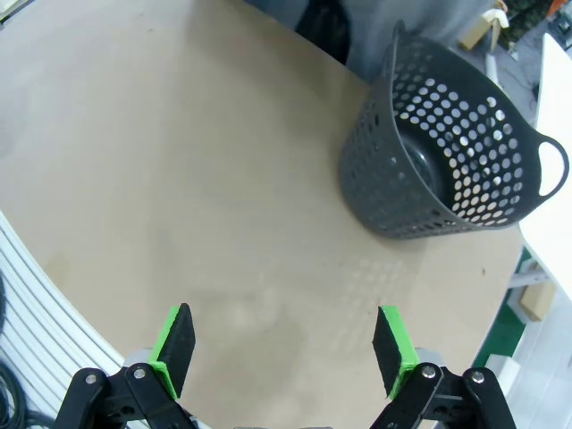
Which is the more distant of pixel (416,217) and pixel (268,383)?
A: pixel (416,217) B: pixel (268,383)
Answer:
B
What's the depth to pixel (122,185)?
A: 264 mm B: 417 mm
Answer:
B
What's the depth of pixel (548,224) in this frame?
A: 197 mm B: 575 mm C: 402 mm D: 281 mm
Answer:
B
Pixel (138,313) is less than 200 mm from camera, true?
A: No B: Yes
Answer:
A
Check whether pixel (84,416) lies at a greater depth than pixel (163,22).
A: Yes B: No
Answer:
B
